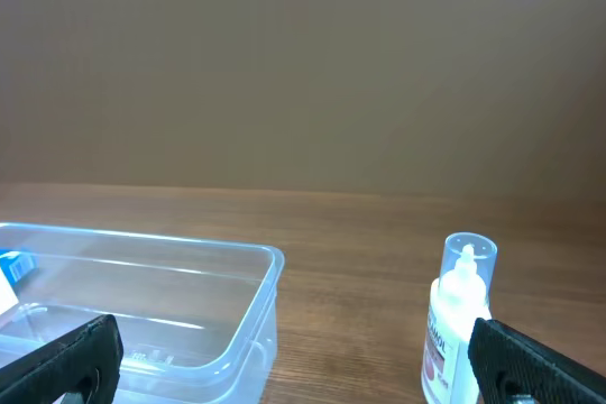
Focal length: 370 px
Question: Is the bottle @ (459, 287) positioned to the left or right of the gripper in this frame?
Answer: right

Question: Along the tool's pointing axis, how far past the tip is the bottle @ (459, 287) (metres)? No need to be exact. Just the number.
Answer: 0.11

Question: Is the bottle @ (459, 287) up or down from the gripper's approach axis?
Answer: down

